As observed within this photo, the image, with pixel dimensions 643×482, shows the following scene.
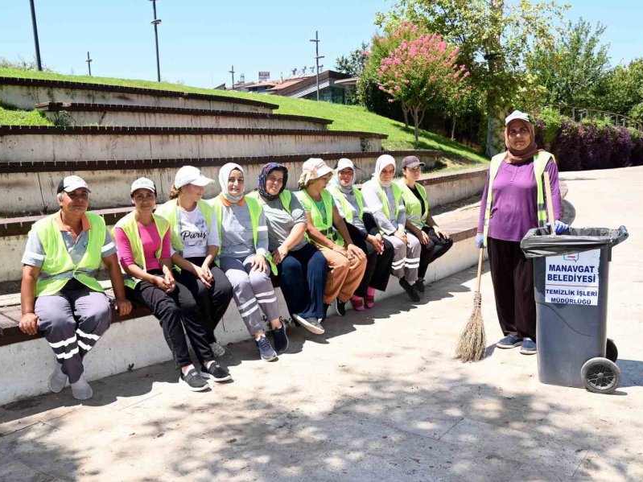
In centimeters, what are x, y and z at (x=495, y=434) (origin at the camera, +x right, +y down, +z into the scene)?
(95, 105, 318)

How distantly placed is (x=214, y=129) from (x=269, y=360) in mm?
5364

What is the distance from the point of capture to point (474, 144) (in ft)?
79.2

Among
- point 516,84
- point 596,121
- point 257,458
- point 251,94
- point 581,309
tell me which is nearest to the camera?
point 257,458

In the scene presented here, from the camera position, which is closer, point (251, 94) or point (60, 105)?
point (60, 105)

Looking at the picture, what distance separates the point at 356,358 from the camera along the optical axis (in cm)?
448

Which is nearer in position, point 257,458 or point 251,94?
point 257,458

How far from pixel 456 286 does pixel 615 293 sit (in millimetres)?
1662

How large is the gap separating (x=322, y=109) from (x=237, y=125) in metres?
8.14

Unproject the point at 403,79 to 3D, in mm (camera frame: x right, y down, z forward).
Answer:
(2176, -4289, 15441)

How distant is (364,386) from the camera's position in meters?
3.91

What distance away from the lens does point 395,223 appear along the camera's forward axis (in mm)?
6402

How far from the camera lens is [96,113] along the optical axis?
29.1 feet

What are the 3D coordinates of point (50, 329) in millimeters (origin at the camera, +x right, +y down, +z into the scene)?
(-1713, 559, 3667)

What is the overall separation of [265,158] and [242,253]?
4004mm

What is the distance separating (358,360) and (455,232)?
3.23 meters

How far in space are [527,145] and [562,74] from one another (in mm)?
40184

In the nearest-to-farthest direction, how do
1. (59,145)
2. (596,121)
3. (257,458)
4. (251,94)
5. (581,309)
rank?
(257,458)
(581,309)
(59,145)
(251,94)
(596,121)

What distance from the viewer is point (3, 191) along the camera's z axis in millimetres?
6257

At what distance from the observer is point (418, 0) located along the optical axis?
55.5 feet

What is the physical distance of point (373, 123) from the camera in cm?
1823

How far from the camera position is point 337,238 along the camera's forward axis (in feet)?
19.1

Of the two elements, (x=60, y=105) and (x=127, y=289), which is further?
(x=60, y=105)
